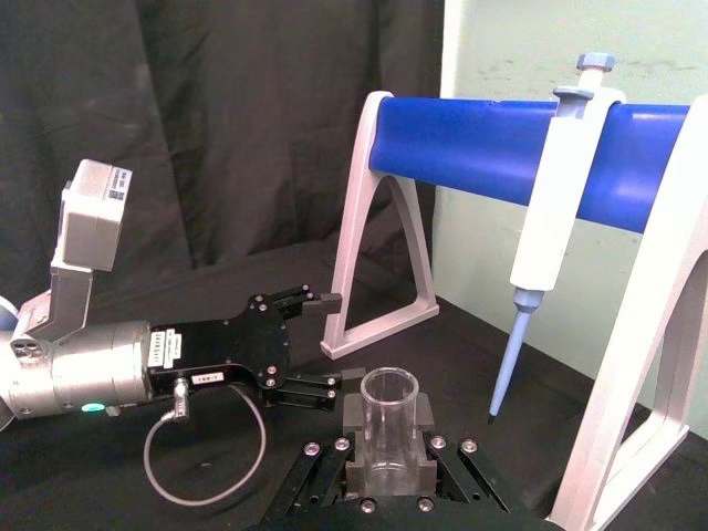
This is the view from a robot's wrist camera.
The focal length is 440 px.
Input: Need the closer of point x=158, y=474 and point x=366, y=207 to the camera.
Output: Point x=158, y=474
Input: Work out how far point x=688, y=195 is from the camera's viewpoint. No need to be exact.
Output: 22 centimeters
Input: Any idea how far point x=216, y=149 is from point x=688, y=195? No need to be exact.
Output: 63 centimeters
